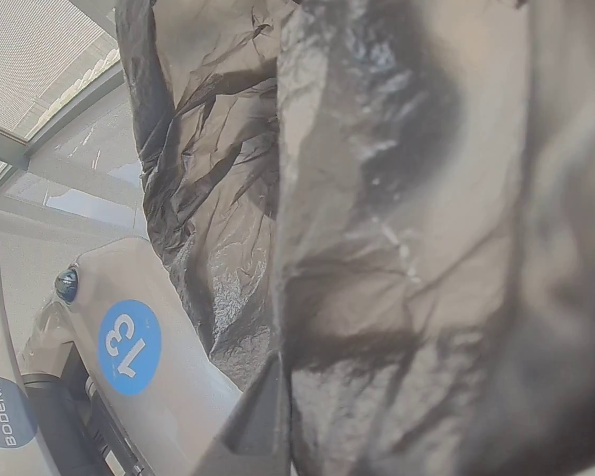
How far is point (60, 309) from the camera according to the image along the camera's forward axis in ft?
0.895

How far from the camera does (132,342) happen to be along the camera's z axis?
240mm

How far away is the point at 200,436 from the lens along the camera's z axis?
20.5cm

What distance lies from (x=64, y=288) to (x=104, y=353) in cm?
10.9

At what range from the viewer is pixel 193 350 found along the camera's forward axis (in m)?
0.234

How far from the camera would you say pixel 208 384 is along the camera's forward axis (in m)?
0.221

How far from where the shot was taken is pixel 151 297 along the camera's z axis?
0.260m

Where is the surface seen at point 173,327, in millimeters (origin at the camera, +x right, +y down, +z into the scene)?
(-117, 87, 243)

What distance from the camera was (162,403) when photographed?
0.706 feet

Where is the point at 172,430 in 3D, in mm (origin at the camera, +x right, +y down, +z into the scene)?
(-109, 173, 204)

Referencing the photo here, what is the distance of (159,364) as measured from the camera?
229 mm

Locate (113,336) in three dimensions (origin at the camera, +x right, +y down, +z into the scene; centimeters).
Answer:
(-19.1, 10.7, 24.7)

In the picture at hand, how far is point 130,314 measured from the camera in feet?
0.832
